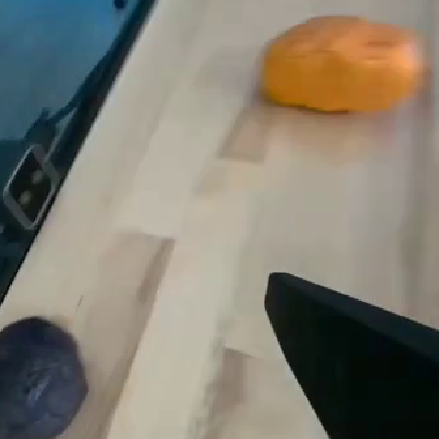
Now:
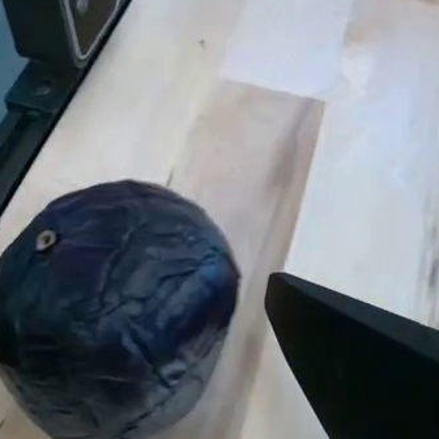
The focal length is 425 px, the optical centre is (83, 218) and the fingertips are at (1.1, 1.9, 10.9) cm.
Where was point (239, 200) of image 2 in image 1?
[118, 311]
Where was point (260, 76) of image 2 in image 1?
[139, 225]
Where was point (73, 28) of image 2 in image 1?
[22, 211]
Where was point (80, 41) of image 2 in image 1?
[29, 216]
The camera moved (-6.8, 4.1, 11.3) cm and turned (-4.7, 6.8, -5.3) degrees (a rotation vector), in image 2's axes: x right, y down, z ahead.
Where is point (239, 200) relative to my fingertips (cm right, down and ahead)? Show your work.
Same point in image 1: (118, 311)
Lens distortion: small
Corrected for the turn = (118, 311) rotated by (4.7, -6.8, 5.3) degrees = (60, 275)
Disparity in x = 60 − 239 = -179 px
Pixels from centre = 60 − 83 = -23 px
Depth = (focal length × move right − pixels from centre × move ahead) / disparity = (425 × (-6.8) − (-23) × 11.3) / (-179) = (-2890 − (-259.9)) / (-179) = -2630.1 / (-179) = 14.7 cm
Right of the camera = (x − centre x) × depth / focal length = (239 − 83) × 14.7 / 425 = 5.4 cm
Down from the camera = (y − centre y) × depth / focal length = (200 − 218) × 14.7 / 425 = -0.6 cm
From the fingertips = (right, down, depth) − fingertips = (5.4, -0.6, 14.7) − (1.1, 1.9, 10.9) = (4.3, -2.5, 3.8) cm
Between the fingers? no
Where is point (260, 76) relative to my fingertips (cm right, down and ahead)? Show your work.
Same point in image 1: (139, 225)
Lens distortion: small
Corrected for the turn = (139, 225) rotated by (4.7, -6.8, 5.3) degrees = (89, 193)
Disparity in x = 89 − 260 = -171 px
Pixels from centre = 89 − 83 = 6 px
Depth = (focal length × move right − pixels from centre × move ahead) / disparity = (425 × (-6.8) − 6 × 11.3) / (-171) = (-2890 − 67.8) / (-171) = -2957.8 / (-171) = 17.3 cm
Right of the camera = (x − centre x) × depth / focal length = (260 − 83) × 17.3 / 425 = 7.2 cm
Down from the camera = (y − centre y) × depth / focal length = (76 − 218) × 17.3 / 425 = -5.8 cm
From the fingertips = (right, down, depth) − fingertips = (7.2, -5.8, 17.3) − (1.1, 1.9, 10.9) = (6.1, -7.7, 6.4) cm
Between the fingers? no
